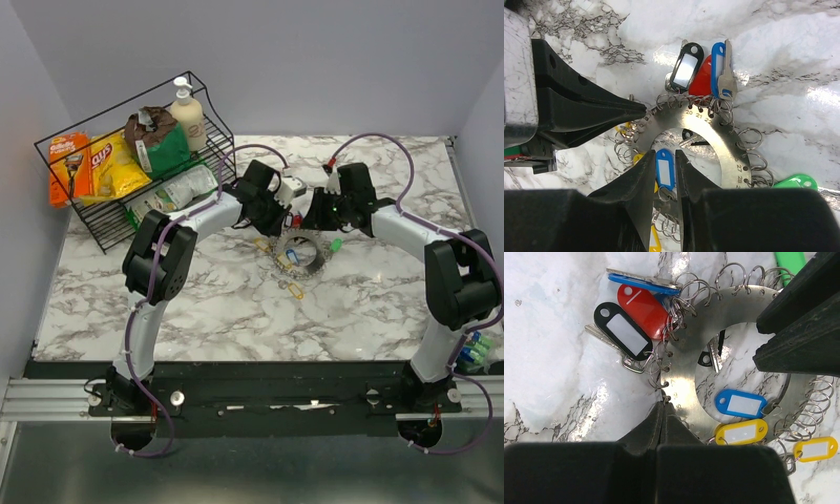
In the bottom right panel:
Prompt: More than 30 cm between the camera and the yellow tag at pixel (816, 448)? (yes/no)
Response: no

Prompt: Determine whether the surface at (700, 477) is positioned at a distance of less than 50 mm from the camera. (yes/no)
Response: yes

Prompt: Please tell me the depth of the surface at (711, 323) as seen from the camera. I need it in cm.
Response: That's 15.3 cm.

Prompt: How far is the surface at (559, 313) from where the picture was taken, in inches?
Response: Looks like 5.7 in.

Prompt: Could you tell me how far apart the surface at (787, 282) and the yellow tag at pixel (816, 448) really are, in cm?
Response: Around 15.8 cm, point to point.

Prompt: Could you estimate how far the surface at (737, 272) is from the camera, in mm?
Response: Around 160 mm.

